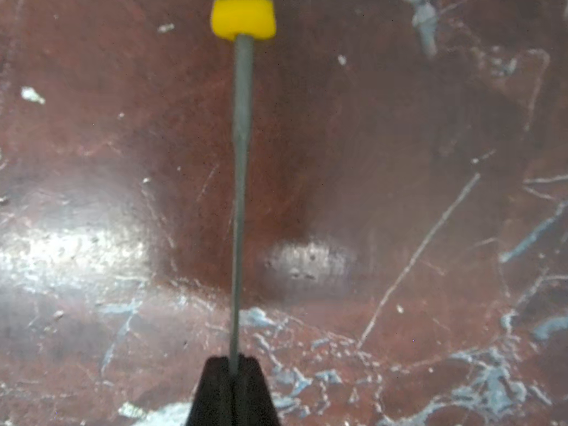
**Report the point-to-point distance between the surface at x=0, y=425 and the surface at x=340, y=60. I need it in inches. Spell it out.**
Six inches.

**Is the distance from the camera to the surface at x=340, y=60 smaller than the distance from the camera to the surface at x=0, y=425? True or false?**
True.

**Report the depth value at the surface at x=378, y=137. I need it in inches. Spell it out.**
Four inches.

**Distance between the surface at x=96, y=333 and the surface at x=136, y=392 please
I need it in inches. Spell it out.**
One inch.

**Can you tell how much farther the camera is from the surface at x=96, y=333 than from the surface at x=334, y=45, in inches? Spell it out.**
One inch.

